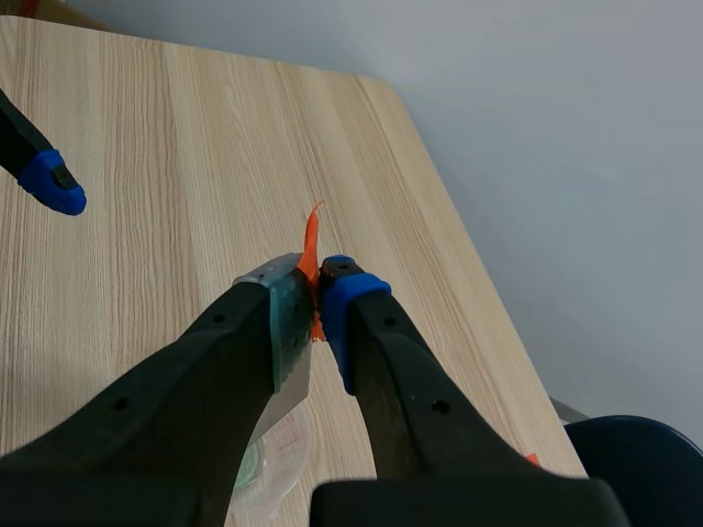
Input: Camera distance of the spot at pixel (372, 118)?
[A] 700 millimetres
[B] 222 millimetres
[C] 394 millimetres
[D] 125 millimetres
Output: A
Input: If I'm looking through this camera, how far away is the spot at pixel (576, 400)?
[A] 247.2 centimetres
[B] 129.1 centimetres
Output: B
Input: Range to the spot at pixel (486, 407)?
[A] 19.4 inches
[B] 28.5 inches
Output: A
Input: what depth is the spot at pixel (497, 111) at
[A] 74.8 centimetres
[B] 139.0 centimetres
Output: A
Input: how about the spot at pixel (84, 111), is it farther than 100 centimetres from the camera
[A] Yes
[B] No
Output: B
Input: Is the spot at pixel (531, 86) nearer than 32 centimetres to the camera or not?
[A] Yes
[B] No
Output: B
